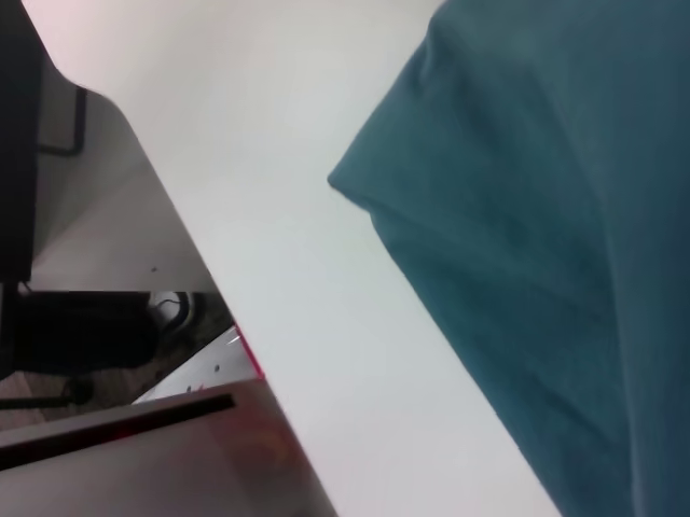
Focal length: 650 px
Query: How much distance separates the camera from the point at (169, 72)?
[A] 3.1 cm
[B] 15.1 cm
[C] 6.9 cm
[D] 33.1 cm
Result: D
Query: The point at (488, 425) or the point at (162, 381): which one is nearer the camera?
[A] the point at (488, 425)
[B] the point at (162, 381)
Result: A
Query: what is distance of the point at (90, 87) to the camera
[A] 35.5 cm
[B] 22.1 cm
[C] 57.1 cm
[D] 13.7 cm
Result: A
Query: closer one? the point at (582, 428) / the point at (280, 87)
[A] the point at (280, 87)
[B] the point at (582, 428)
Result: B
